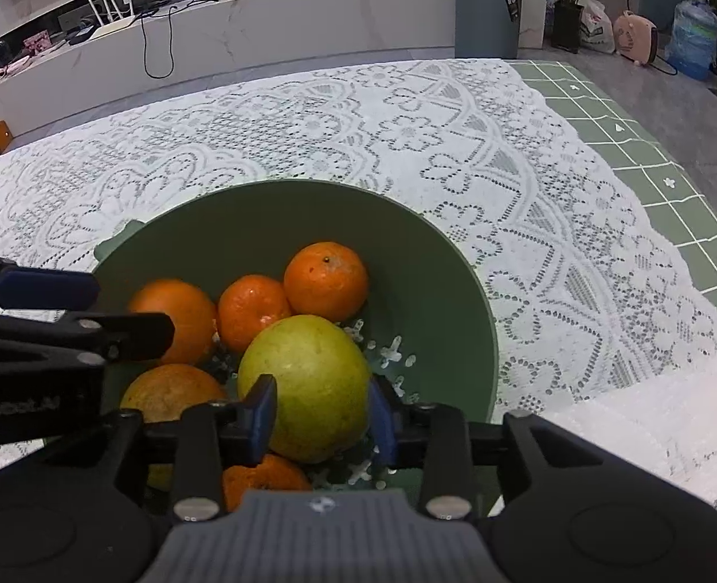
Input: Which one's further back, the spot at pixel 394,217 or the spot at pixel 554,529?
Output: I think the spot at pixel 394,217.
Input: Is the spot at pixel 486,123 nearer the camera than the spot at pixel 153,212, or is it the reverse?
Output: the spot at pixel 153,212
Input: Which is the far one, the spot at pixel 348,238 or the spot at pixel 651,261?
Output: the spot at pixel 651,261
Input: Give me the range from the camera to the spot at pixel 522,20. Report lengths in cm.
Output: Estimated at 143.3 cm.
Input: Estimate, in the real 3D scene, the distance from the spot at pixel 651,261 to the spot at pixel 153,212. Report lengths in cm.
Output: That's roughly 42.1 cm.
